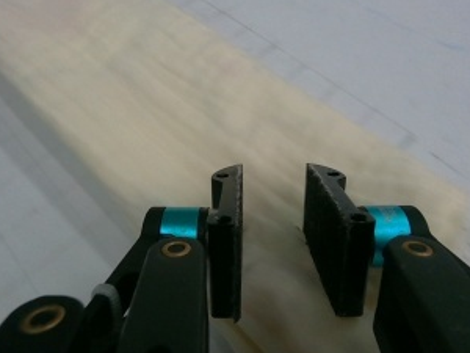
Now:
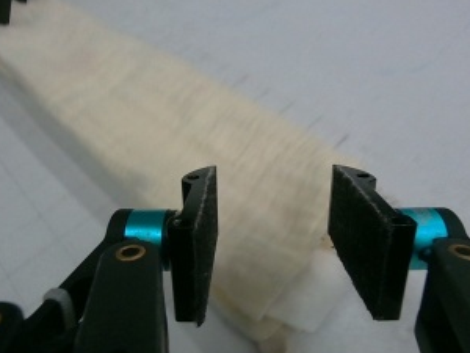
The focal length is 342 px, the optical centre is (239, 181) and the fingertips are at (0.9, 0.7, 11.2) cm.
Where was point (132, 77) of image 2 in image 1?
[134, 44]
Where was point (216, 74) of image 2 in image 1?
[236, 39]
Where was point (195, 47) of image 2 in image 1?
out of view
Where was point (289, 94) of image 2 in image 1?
[330, 75]
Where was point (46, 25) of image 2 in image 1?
out of view
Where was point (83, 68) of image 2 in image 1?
[66, 24]
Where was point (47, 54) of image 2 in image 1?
out of view
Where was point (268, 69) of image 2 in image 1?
[302, 37]
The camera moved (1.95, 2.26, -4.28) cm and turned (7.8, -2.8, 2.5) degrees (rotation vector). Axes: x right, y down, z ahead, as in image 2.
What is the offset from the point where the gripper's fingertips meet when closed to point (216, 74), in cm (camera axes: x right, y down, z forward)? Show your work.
Same point in image 1: (236, 39)
Lens distortion: small
Corrected for the turn = (236, 39) rotated by (-7.8, 2.8, -2.5) degrees = (248, 91)
Shift in x = 248 - 216 = 32 px
Pixels from centre = 248 - 239 = 9 px
Depth = (focal length · move right - pixels from centre · move ahead) / shift = (342 · 1.95 - 9 · (-4.28)) / 32 = (666.9 - (-38.52)) / 32 = 705.42 / 32 = 22.0 cm
Right of the camera = (x - centre x) · depth / focal length = (216 - 239) · 22.0 / 342 = -1.5 cm
Down from the camera = (y - centre y) · depth / focal length = (74 - 181) · 22.0 / 342 = -6.9 cm
Offset = (right, down, depth) - fingertips = (-1.5, -6.9, 22.0) - (0.9, 0.7, 11.2) = (-2.4, -7.6, 10.8) cm
Between the fingers? no
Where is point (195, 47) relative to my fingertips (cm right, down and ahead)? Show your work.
Same point in image 1: out of view, so can't triangulate
Depth ≈ 24.8 cm
Right of the camera = (x - centre x) · depth / focal length = (195 - 239) · 24.8 / 342 = -3.2 cm
Down from the camera = (y - centre y) · depth / focal length = (47 - 181) · 24.8 / 342 = -9.7 cm
Offset = (right, down, depth) - fingertips = (-3.2, -9.7, 24.8) - (0.9, 0.7, 11.2) = (-4.1, -10.4, 13.6) cm
Between the fingers? no
